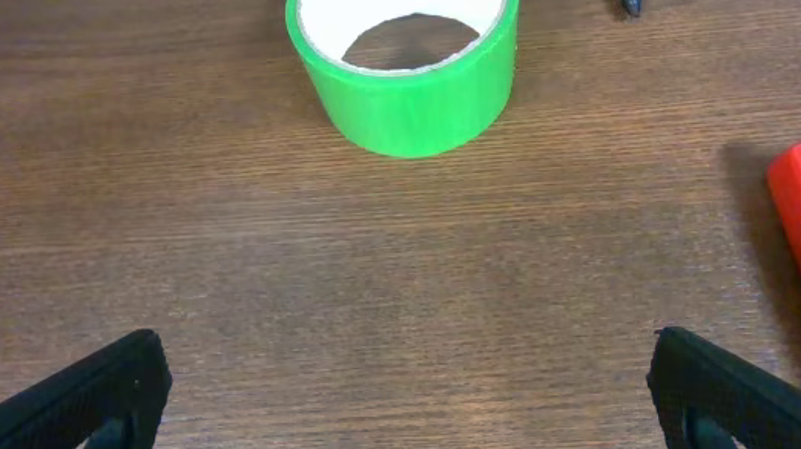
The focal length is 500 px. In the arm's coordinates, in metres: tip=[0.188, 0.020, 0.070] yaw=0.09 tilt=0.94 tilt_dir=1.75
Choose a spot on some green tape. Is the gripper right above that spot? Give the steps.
Green tape: pixel (408, 114)
Spot straight below the gripper: (443, 391)
Offset right in the image ≈ -0.009 m
Offset up in the image ≈ 0.092 m
Image right, in the arm's axes = (cos(yaw), sin(yaw)) = (cos(0.09), sin(0.09)) = (0.996, 0.090)
Image up, in the arm's axes = (-sin(yaw), cos(yaw)) = (-0.090, 0.996)
Move = offset right * image right + offset up * image up = -0.009 * (0.996, 0.090) + 0.092 * (-0.090, 0.996) = (-0.017, 0.091) m
New position = tip + move = (0.188, 0.020) + (-0.017, 0.091) = (0.171, 0.111) m
Length of the move = sqrt((-0.017)^2 + 0.091^2) = 0.093 m
Lined up (within 0.02 m)? 0.093 >= 0.02, so no
